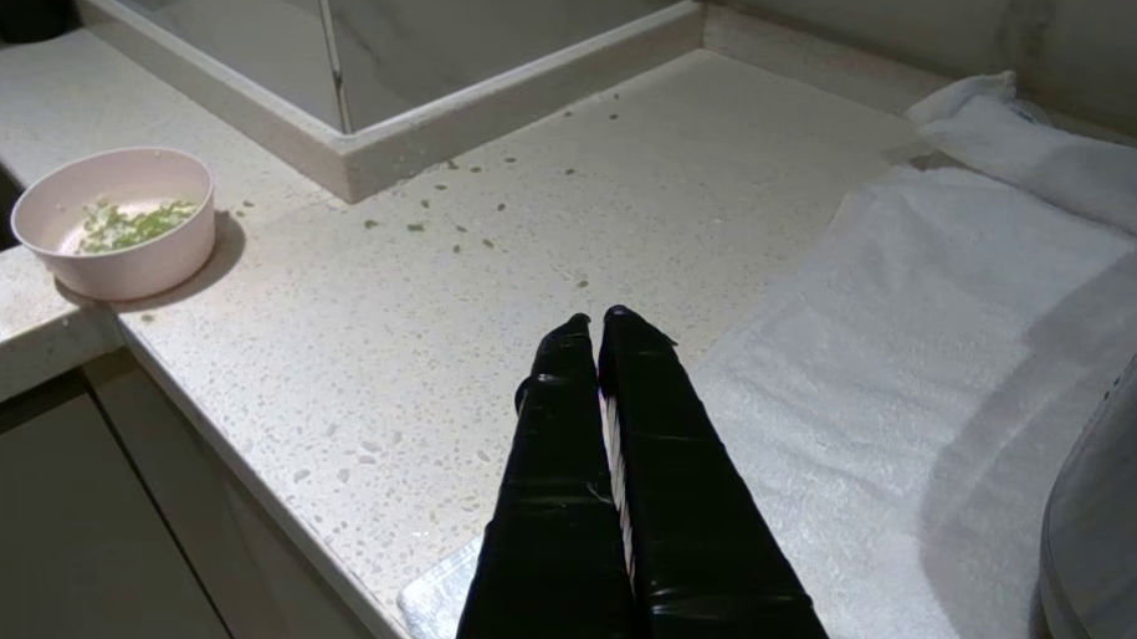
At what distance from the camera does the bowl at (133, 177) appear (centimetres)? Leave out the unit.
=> 54.9
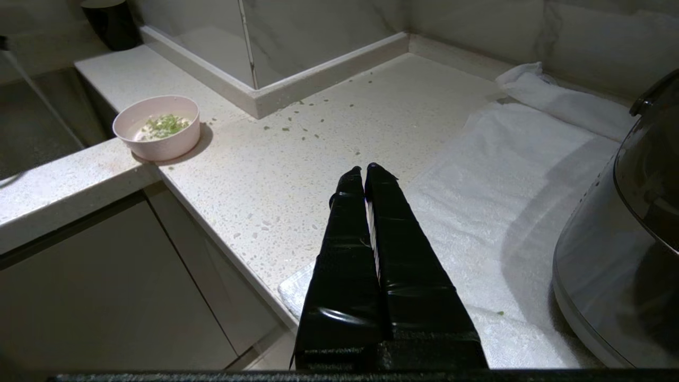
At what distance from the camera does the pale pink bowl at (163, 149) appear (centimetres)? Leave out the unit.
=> 48.1
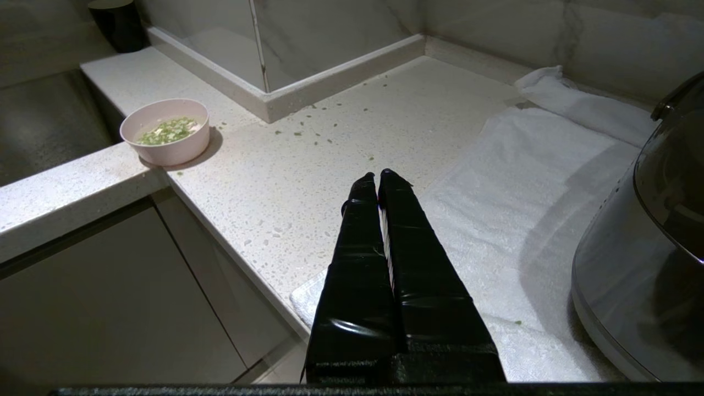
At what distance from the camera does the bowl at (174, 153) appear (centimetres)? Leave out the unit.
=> 48.6
